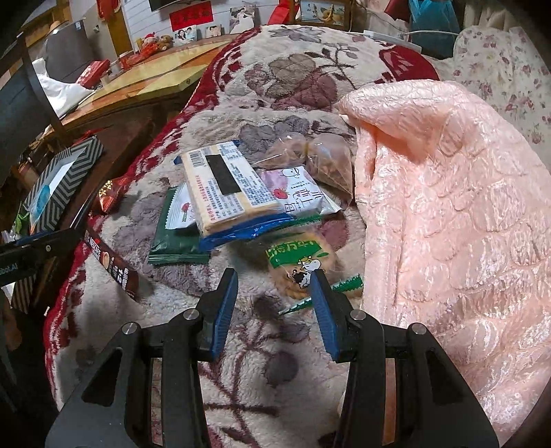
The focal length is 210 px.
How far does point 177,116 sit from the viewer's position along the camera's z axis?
0.341m

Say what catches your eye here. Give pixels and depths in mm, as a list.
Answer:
- pink cloth (448, 207): 121 mm
- green cookie pack (300, 264): 140 mm

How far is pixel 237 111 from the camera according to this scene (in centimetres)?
29.4

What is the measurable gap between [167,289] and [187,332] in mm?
104

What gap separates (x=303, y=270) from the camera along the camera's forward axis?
135mm

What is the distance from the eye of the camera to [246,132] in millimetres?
265

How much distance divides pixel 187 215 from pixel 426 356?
0.590ft

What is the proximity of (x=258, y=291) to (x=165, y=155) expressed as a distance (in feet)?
0.739

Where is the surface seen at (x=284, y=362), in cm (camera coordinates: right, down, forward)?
(0.8, 9.9, 13.1)

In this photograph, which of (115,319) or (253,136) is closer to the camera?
(115,319)

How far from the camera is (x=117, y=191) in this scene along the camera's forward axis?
19.4 centimetres

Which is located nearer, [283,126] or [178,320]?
[178,320]

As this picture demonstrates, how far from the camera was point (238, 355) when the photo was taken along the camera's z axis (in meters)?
0.133

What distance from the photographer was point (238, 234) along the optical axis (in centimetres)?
14.0

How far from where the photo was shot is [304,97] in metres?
0.323

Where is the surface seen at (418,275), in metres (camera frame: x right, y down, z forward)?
(0.109, 0.038, 0.128)

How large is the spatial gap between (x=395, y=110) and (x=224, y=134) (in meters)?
0.213
